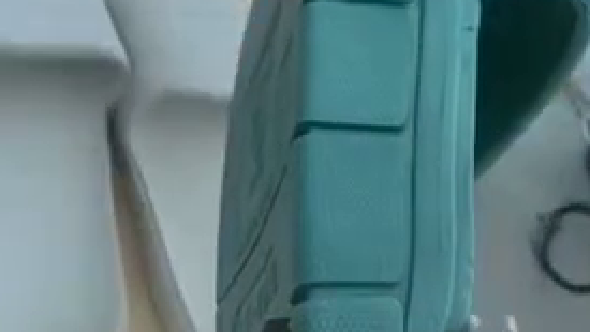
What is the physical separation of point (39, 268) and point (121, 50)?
10.2 cm

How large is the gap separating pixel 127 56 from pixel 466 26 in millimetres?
227

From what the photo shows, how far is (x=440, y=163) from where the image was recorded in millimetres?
103

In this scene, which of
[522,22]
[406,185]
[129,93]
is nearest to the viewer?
[406,185]

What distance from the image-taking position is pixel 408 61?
0.11 meters

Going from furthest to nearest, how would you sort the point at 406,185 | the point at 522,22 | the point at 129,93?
the point at 129,93 > the point at 522,22 > the point at 406,185

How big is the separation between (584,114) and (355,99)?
9.318ft

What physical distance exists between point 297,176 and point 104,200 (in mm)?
232

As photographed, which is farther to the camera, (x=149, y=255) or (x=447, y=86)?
(x=149, y=255)

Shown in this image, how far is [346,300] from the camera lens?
9.2cm

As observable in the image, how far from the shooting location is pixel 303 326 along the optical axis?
0.09m

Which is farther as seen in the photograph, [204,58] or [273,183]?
[204,58]

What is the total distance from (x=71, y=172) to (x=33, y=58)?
52 mm

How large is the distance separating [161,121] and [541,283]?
206.9 centimetres

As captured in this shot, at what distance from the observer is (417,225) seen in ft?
0.32

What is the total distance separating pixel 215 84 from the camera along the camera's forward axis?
33.7cm

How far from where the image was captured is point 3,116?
0.30 meters

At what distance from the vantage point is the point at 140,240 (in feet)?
1.11

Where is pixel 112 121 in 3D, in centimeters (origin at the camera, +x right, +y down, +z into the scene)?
(-8.8, -2.1, 33.8)

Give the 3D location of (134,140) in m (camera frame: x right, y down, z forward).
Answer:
(-0.077, -0.012, 0.336)

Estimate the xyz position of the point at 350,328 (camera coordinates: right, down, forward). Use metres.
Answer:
(0.007, 0.022, 0.090)

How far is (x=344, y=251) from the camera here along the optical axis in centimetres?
9.6

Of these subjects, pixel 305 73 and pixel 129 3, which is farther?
pixel 129 3
